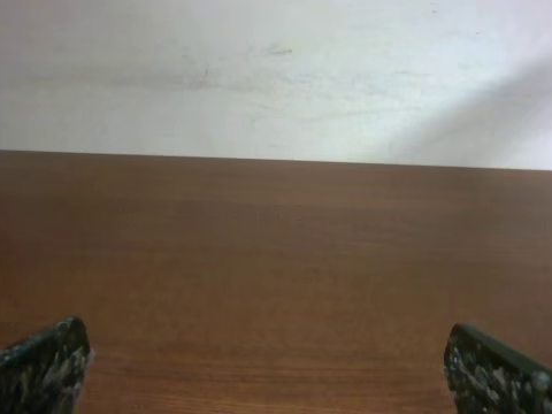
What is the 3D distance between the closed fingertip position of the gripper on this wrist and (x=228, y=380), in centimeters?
20.0

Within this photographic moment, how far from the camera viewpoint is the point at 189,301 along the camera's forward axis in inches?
13.24

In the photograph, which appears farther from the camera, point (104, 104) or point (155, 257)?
point (104, 104)

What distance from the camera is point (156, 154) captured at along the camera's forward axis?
0.632 meters

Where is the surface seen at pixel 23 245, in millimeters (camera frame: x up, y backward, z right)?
(-42, -404, -276)

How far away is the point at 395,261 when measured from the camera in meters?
0.393

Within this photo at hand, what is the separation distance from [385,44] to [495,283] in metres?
0.352

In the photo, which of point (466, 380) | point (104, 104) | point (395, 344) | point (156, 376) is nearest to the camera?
point (466, 380)

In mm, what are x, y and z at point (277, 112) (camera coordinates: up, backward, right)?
(149, -586, 3)

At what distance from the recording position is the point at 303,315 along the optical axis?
32.5 centimetres

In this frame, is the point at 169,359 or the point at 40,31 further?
the point at 40,31

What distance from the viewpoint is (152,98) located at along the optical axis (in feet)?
1.924

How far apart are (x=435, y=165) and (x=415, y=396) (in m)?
0.437

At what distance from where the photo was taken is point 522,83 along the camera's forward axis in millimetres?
542

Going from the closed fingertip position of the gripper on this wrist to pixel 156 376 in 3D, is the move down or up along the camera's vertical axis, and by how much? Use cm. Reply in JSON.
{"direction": "down", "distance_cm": 9.0}

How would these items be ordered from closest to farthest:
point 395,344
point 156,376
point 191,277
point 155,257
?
point 156,376 < point 395,344 < point 191,277 < point 155,257

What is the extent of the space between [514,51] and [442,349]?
1.477 ft

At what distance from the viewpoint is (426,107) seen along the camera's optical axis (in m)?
0.568

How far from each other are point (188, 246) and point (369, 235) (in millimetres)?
207

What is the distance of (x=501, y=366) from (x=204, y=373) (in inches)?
9.41

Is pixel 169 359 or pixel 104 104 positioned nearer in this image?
pixel 169 359

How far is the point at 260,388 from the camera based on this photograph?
0.868ft

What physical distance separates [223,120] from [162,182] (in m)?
0.142

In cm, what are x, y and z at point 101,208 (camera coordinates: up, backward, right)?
(-0.2, -47.6, -22.3)

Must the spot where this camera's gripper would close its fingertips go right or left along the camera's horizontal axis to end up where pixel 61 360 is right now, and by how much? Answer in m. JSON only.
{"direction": "left", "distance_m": 0.046}

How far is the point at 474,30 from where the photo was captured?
1.681 feet

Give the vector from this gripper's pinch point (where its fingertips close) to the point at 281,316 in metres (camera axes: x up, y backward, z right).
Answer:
(-0.061, -0.228, 0.006)
